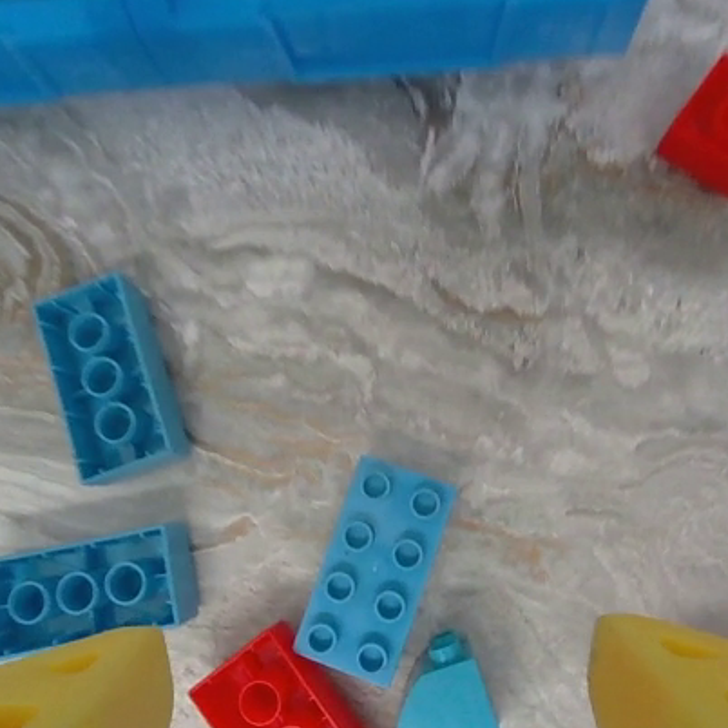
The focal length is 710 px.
Operator: Suppose the image is cut in two down the middle and only the left piece is saved. Is the separate blue brick at 111,379 in the saved piece?
Robot: yes
Operator: If the long light-blue brick at 375,567 should be pushed away from the separate blue brick at 111,379, do the fingers go on its right or left side in the camera image?
Robot: left
